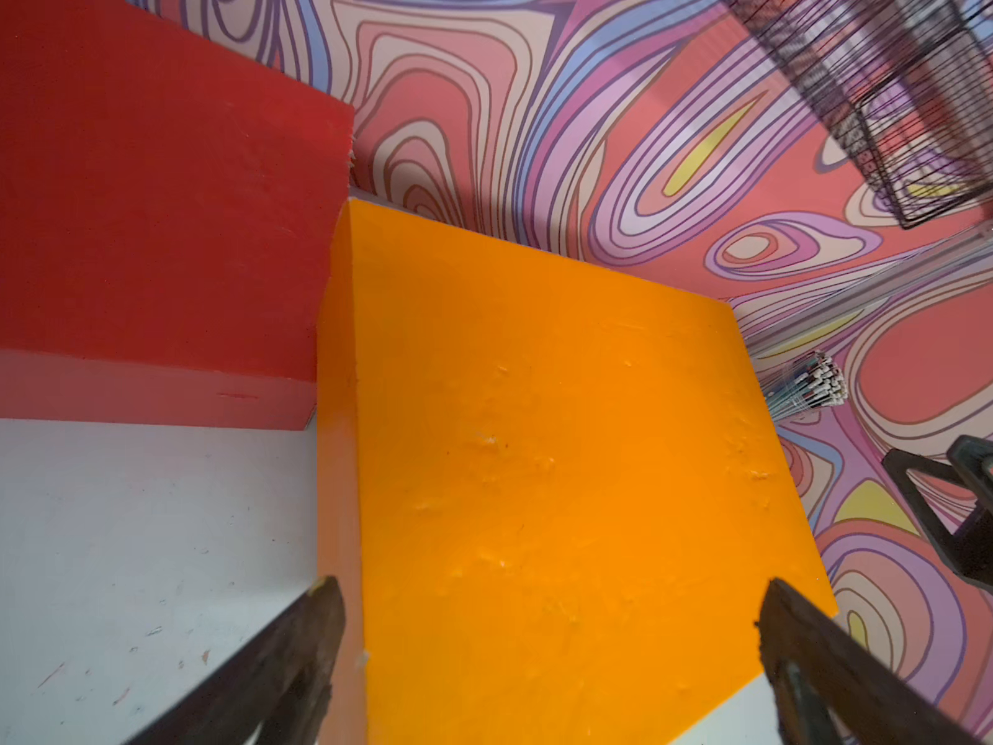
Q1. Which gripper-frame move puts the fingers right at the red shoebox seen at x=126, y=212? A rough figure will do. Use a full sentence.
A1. Move 24 cm to the left, 5 cm up and 19 cm forward.

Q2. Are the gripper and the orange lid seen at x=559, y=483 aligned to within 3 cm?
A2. No

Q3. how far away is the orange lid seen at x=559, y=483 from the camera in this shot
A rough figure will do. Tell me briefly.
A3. That's 21 cm.

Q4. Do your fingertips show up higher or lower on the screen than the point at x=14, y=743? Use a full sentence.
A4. In the image, the fingertips appear higher than the point at x=14, y=743.

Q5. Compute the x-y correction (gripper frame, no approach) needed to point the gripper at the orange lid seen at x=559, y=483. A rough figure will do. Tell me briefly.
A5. Go 1 cm to the right and 5 cm down.

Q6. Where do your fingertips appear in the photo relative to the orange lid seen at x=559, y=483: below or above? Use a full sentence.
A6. In the photo, the fingertips are below the orange lid seen at x=559, y=483.

